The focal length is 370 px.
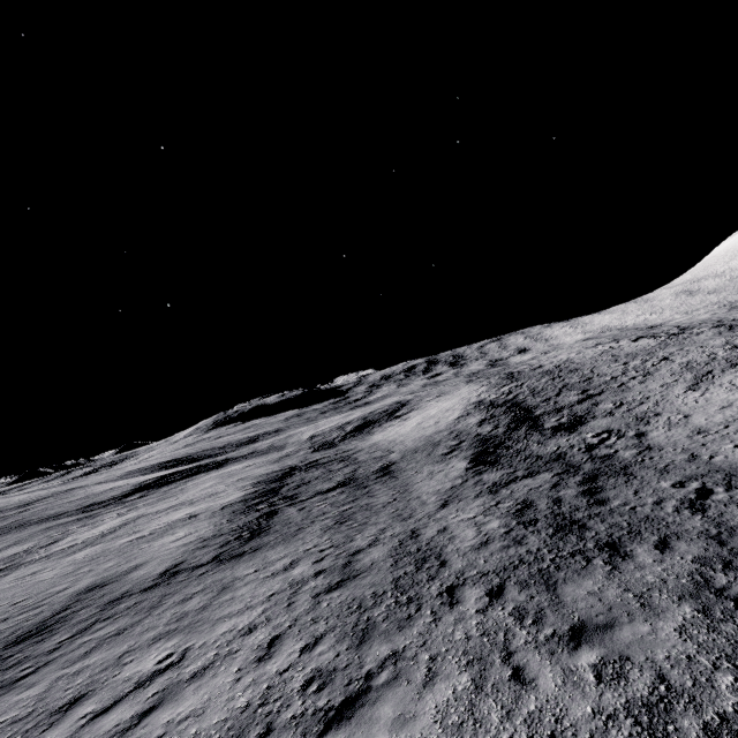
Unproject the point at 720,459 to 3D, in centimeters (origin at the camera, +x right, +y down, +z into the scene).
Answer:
(1242, 320, 1305)

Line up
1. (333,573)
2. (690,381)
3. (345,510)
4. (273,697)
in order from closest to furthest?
(273,697) < (333,573) < (345,510) < (690,381)

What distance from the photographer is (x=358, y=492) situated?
61.6 feet

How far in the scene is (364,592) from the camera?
932 cm

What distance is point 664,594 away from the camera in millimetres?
6965

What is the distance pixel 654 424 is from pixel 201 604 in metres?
21.1

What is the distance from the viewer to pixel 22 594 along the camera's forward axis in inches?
599

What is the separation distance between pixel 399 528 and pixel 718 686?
9038mm

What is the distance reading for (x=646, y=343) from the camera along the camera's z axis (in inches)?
1713

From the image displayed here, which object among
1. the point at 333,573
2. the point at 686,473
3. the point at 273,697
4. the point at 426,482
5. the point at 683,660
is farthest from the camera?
the point at 426,482

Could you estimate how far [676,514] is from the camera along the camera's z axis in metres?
9.95

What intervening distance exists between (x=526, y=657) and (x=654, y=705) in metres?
1.74

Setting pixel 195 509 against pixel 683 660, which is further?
pixel 195 509

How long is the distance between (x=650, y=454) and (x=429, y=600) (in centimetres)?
1224

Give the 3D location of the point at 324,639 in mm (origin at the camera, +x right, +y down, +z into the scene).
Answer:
(-938, 5714, 7797)

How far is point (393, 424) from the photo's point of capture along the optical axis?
1574 inches

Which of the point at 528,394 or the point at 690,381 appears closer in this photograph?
the point at 690,381

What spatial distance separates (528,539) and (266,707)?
24.4 ft

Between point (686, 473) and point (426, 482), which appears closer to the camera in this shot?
point (686, 473)

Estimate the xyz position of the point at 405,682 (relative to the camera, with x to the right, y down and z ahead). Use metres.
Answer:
(0.61, 5.28, 6.22)

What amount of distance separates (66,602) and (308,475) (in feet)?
44.3

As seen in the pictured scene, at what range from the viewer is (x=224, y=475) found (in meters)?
32.7

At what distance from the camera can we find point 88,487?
163 feet
